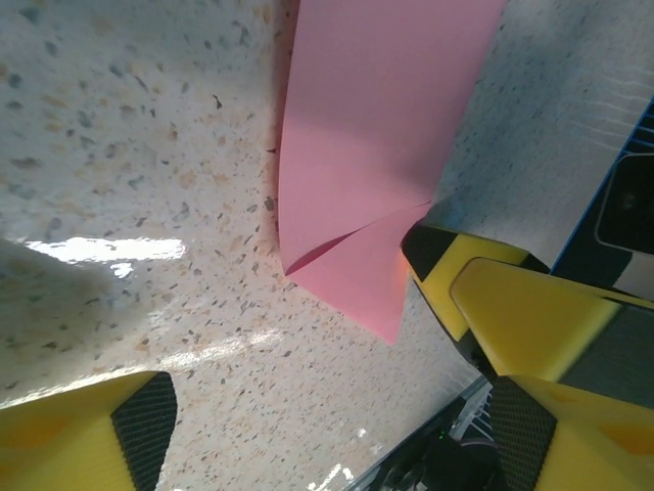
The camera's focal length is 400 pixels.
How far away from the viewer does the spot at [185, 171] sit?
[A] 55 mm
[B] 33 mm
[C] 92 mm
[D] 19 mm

[C] 92 mm

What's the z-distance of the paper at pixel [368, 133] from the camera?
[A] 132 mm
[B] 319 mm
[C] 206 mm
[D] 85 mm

[A] 132 mm

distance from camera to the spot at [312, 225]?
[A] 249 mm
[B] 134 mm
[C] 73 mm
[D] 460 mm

[B] 134 mm

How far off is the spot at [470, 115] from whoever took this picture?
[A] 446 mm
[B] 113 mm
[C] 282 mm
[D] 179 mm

[D] 179 mm

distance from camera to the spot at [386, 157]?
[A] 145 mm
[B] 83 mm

[A] 145 mm

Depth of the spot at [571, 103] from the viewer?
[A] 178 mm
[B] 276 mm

[B] 276 mm

